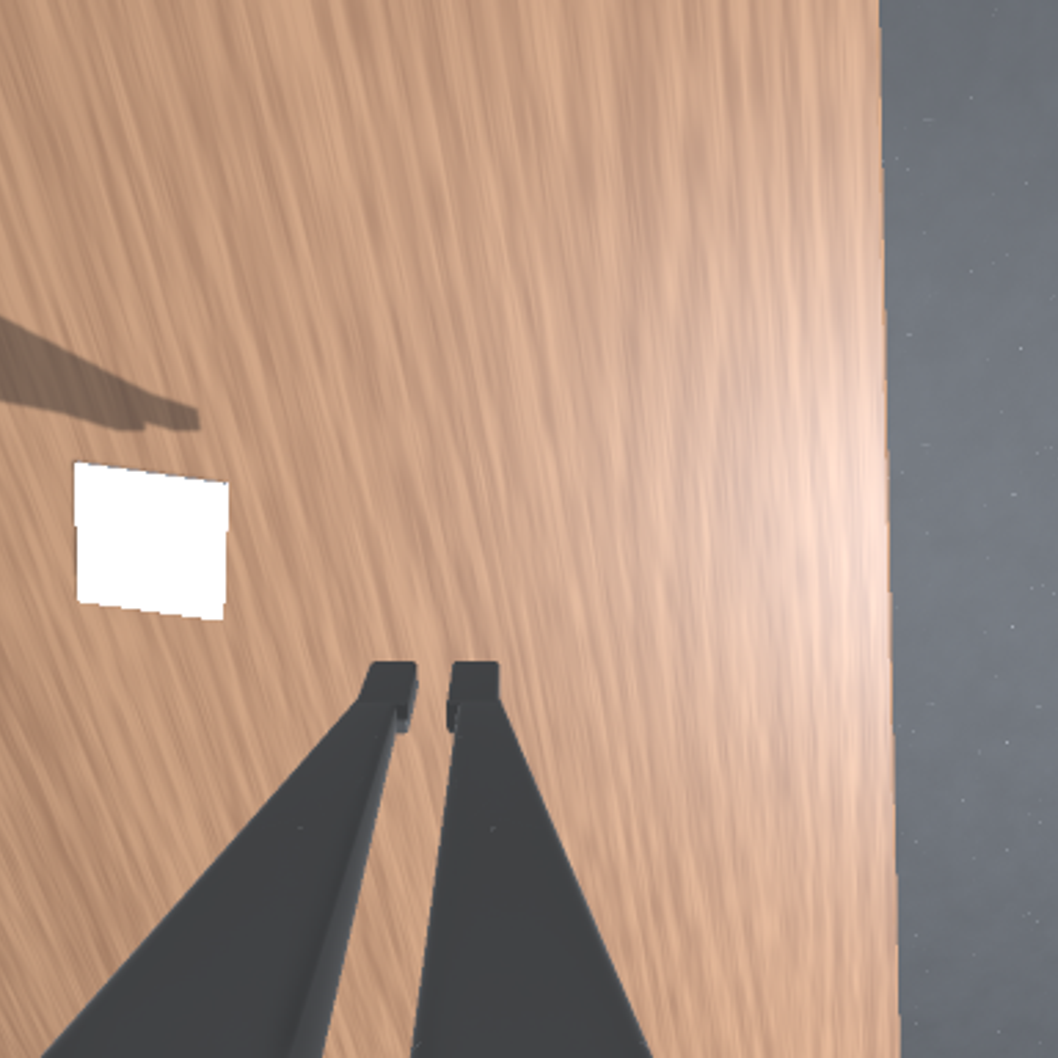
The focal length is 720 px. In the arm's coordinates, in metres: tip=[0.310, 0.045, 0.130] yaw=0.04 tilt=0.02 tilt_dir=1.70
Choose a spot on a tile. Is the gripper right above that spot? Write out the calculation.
Tile: at (150, 541)
Where the gripper would land: (465, 526)
Error right in the image ≈ -0.113 m
Error up in the image ≈ -0.005 m
Image right, in the arm's axes = (cos(yaw), sin(yaw)) = (cos(0.04), sin(0.04)) = (0.999, 0.040)
Image up, in the arm's axes = (-sin(yaw), cos(yaw)) = (-0.040, 0.999)
Move = error right × image right + error up × image up = -0.113 × (0.999, 0.040) + (-0.005) × (-0.040, 0.999) = (-0.113, -0.010) m
New position = tip + move = (0.310, 0.045) + (-0.113, -0.010) = (0.197, 0.035) m
Distance to move = √((-0.113)² + (-0.010)²) = 0.113 m
Lined up (within 0.02 m)? 0.113 ≥ 0.02, so no
